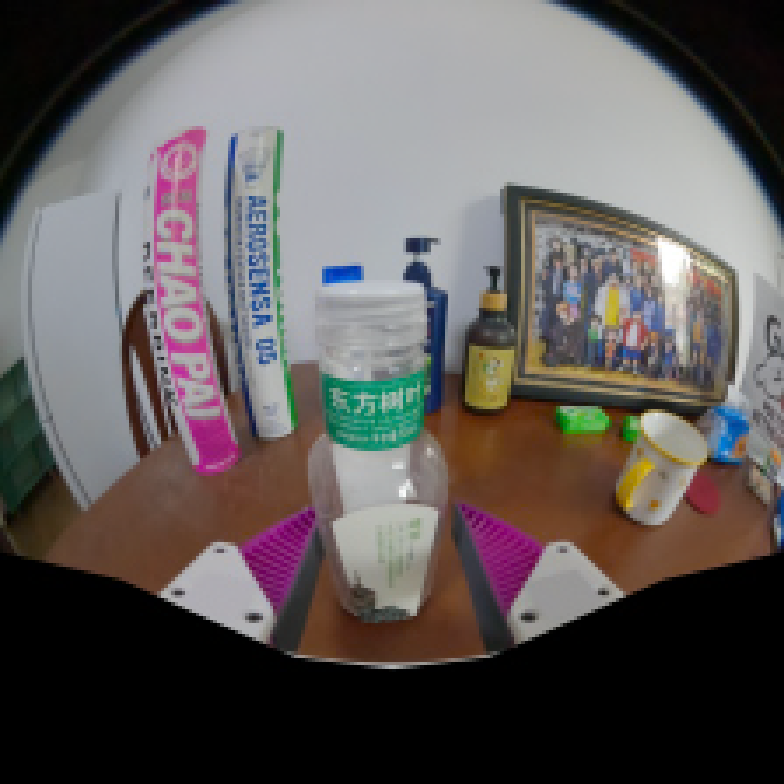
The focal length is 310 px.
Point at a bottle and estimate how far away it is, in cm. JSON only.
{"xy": [379, 484], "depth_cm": 11.0}
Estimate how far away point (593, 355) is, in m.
0.416
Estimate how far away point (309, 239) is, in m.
0.525
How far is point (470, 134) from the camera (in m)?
0.378
